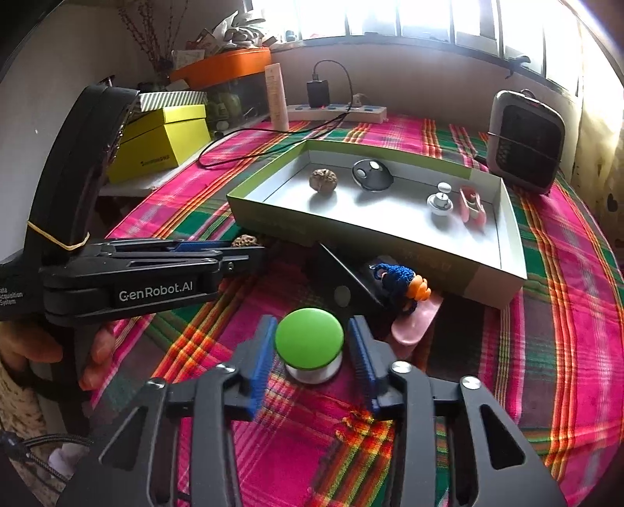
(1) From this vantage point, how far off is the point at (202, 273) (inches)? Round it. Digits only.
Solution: 4
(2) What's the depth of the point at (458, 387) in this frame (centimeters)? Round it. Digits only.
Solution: 6
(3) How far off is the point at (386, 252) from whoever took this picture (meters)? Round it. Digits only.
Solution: 0.15
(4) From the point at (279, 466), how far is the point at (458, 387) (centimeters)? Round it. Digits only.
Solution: 10
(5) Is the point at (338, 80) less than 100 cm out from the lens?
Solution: Yes
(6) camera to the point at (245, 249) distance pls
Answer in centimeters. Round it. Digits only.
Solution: 15
